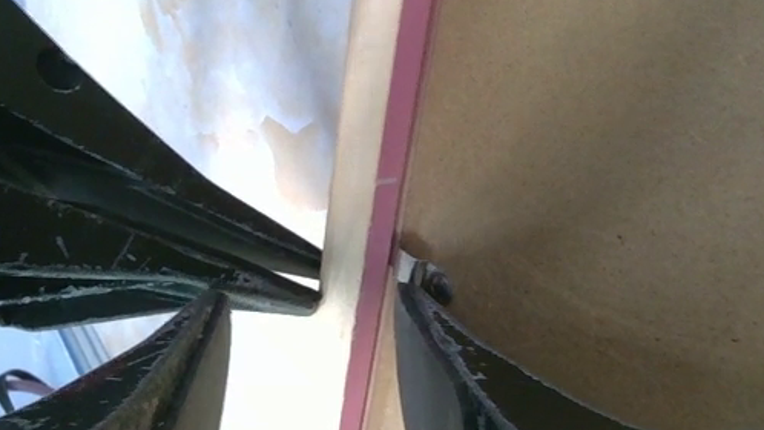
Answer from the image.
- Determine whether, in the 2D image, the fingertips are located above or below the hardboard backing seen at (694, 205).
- The fingertips appear below the hardboard backing seen at (694, 205) in the 2D image.
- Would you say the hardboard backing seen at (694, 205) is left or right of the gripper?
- Relative to the end effector, the hardboard backing seen at (694, 205) falls on the right.
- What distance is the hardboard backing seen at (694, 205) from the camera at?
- The image puts the hardboard backing seen at (694, 205) at a depth of 0.094 m.
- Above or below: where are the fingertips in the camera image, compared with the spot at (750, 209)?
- In the camera image, the fingertips are below the spot at (750, 209).
